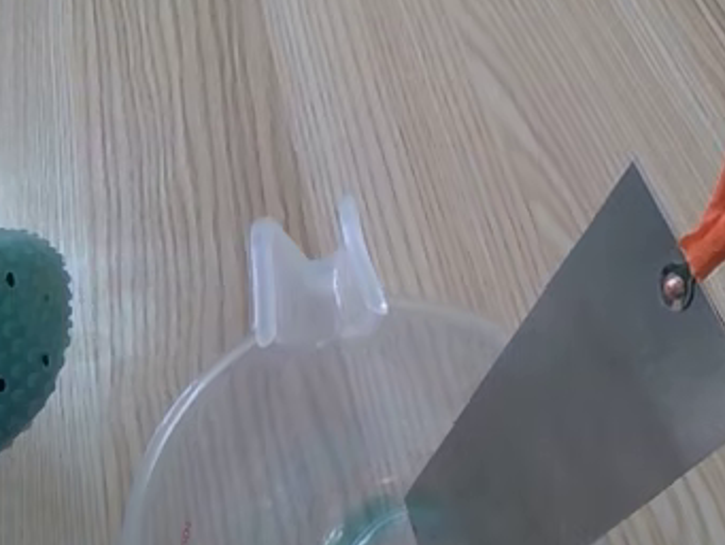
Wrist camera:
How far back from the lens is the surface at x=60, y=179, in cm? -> 33.7 cm
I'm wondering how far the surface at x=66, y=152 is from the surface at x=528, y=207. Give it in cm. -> 18.2 cm
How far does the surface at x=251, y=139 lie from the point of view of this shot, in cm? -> 33.0 cm
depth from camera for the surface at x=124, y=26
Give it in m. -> 0.373 m
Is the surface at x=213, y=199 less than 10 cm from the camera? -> nope
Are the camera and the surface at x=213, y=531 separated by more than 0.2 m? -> yep
